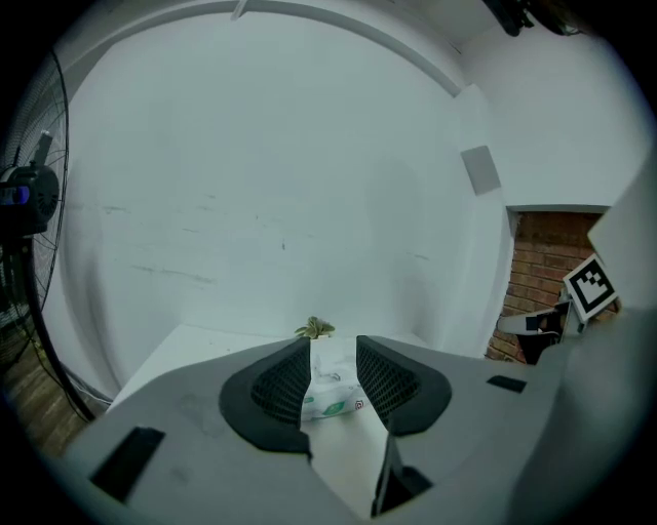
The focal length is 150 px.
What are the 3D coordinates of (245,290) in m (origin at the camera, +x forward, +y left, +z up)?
(0.348, 0.203, -0.070)

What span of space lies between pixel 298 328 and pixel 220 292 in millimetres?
221

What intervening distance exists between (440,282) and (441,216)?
0.878 feet

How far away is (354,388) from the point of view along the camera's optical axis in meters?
0.216

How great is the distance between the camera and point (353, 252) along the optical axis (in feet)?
1.374

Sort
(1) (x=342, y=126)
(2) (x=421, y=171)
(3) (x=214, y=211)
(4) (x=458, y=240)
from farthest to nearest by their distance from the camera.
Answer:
(4) (x=458, y=240) > (2) (x=421, y=171) > (1) (x=342, y=126) > (3) (x=214, y=211)

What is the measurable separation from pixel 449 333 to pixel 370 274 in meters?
0.597

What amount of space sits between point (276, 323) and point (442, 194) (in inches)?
29.04

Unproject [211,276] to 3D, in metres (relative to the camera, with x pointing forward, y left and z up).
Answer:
(0.319, 0.281, -0.034)

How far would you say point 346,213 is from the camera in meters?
0.397

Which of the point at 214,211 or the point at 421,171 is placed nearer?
the point at 214,211

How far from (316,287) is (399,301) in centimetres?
30.4

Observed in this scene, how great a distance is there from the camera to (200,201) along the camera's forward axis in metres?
0.287

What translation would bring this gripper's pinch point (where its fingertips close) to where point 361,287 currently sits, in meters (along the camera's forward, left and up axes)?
(0.333, -0.088, -0.021)

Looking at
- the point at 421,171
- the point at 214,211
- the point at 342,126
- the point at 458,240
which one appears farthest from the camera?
the point at 458,240

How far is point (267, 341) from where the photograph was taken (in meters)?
0.359

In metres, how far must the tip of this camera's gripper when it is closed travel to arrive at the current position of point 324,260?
0.294

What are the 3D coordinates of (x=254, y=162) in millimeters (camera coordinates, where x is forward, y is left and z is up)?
(310, 178, 237)

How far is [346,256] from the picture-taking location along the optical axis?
16.30 inches

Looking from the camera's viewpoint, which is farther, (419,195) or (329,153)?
(419,195)

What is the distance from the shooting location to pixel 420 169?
17.80 inches

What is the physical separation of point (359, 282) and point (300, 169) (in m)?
0.342

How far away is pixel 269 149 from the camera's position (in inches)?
12.37

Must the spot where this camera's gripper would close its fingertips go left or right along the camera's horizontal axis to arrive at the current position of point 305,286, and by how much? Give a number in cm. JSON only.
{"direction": "left", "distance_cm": 6.9}

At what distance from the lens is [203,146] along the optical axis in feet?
0.860

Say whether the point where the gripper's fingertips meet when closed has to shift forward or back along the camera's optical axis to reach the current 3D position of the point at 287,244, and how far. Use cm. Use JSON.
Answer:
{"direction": "forward", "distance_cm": 25.4}

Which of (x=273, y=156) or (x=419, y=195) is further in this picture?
(x=419, y=195)
